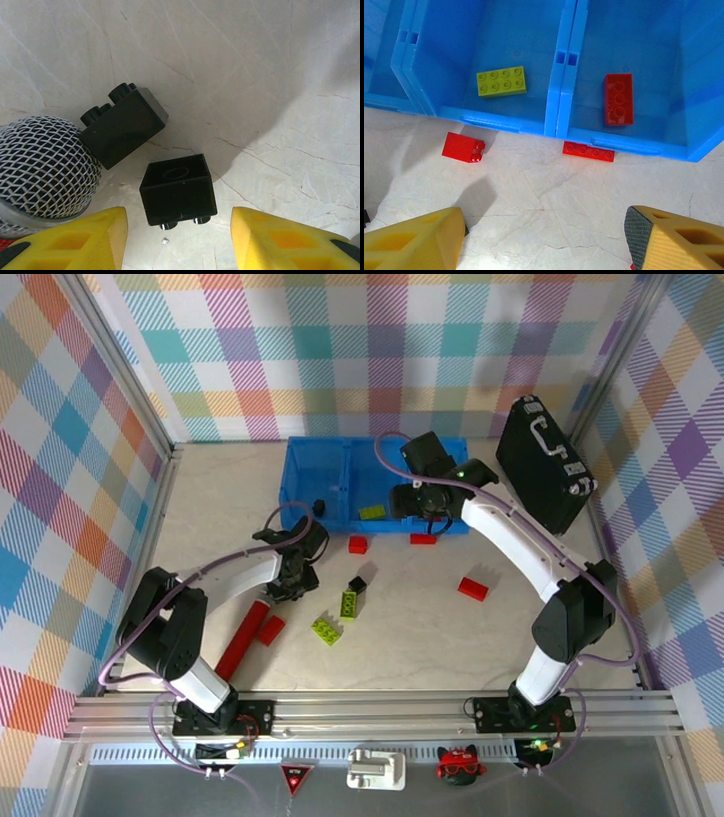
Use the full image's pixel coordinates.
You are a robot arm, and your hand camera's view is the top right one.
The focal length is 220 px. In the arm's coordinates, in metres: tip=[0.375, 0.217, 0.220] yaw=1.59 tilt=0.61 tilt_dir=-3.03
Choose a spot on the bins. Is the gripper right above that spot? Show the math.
Bins: pixel (561, 129)
Where the gripper would land: (553, 184)
Error right in the picture ≈ 0.010 m
Error up in the picture ≈ 0.061 m
Picture right, in the arm's axes = (cos(yaw), sin(yaw)) = (cos(1.59), sin(1.59)) = (-0.019, 1.000)
Picture up, in the arm's axes = (-sin(yaw), cos(yaw)) = (-1.000, -0.019)
Move = error right × picture right + error up × picture up = 0.010 × (-0.019, 1.000) + 0.061 × (-1.000, -0.019) = (-0.061, 0.009) m
Target = tip + move = (0.375, 0.217) + (-0.061, 0.009) = (0.314, 0.226) m
Distance to move = √((-0.061)² + 0.009²) = 0.062 m
Lined up (within 0.02 m)? 0.062 ≥ 0.02, so no
